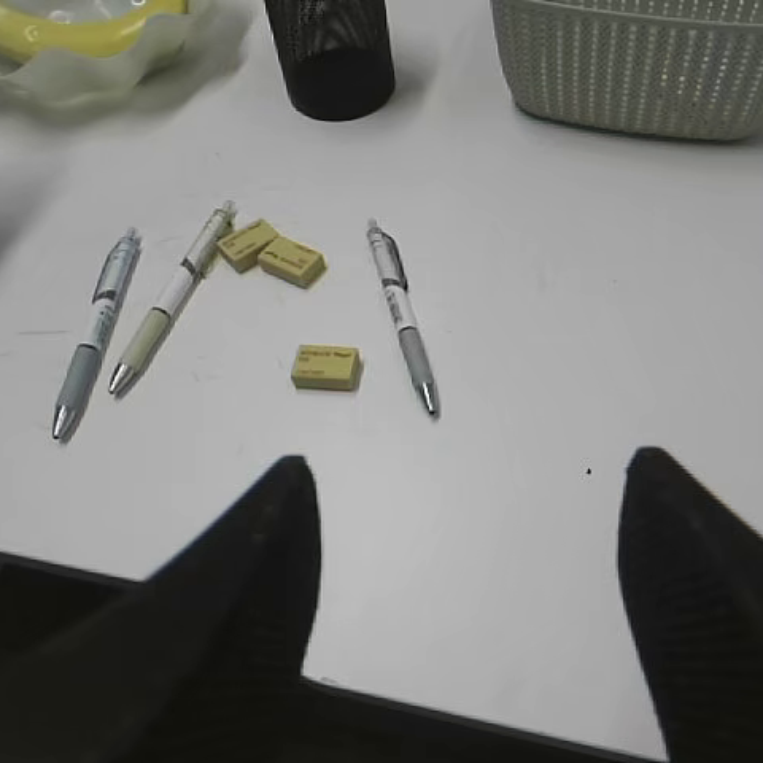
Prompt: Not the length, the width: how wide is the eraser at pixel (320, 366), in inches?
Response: 0.8

